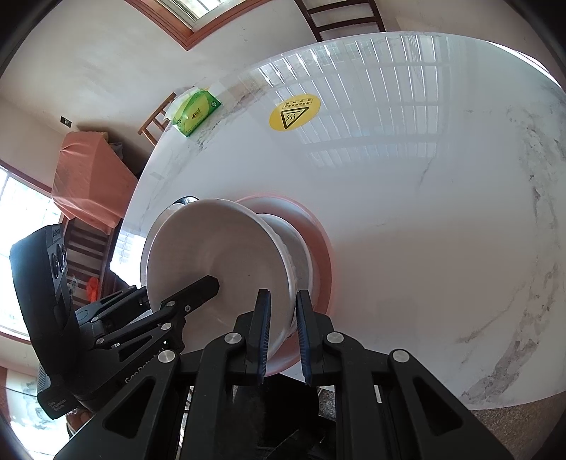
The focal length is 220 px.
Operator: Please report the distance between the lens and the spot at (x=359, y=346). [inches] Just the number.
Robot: 2.8
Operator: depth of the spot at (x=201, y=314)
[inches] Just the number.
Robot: 6.6
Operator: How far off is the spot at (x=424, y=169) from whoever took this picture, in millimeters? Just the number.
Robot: 195
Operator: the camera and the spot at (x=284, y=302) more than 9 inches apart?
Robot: no
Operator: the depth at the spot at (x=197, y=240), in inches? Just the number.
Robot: 6.3
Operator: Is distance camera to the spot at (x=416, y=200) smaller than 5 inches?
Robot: no
